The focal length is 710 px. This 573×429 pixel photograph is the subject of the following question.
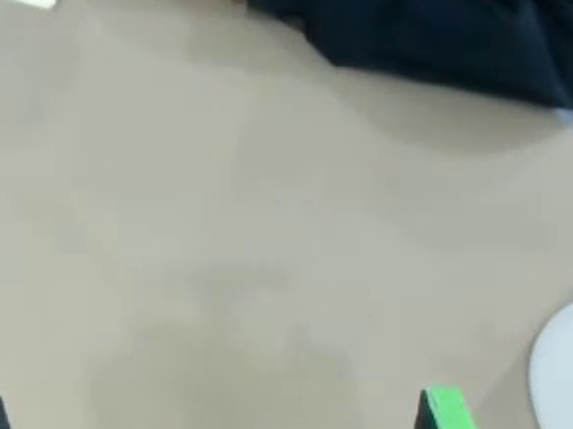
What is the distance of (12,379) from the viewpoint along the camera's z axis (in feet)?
1.440

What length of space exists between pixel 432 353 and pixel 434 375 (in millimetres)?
15

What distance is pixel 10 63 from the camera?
47.4cm

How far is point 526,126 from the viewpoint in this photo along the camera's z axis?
49.7 centimetres

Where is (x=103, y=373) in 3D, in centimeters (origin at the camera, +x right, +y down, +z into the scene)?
(-11.9, 10.3, 44.5)

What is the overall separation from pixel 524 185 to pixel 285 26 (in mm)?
203

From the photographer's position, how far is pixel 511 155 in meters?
0.492

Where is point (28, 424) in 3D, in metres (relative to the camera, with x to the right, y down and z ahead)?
(-0.170, 0.137, 0.435)

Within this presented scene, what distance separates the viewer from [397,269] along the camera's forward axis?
1.547 ft

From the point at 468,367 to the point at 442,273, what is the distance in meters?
0.066

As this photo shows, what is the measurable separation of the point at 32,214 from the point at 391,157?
246 millimetres

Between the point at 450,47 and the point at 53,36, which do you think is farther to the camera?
the point at 53,36

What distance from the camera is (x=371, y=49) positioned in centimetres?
46.1

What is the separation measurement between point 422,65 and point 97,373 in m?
0.294

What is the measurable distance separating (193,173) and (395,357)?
7.14 inches

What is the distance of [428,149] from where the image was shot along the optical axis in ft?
1.598

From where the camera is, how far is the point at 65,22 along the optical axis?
0.482 meters

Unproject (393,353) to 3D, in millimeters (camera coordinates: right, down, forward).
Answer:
(71, 92, 462)

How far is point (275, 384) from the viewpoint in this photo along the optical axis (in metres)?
0.452

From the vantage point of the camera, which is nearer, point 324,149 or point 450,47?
point 450,47

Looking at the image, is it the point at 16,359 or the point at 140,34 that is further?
the point at 140,34
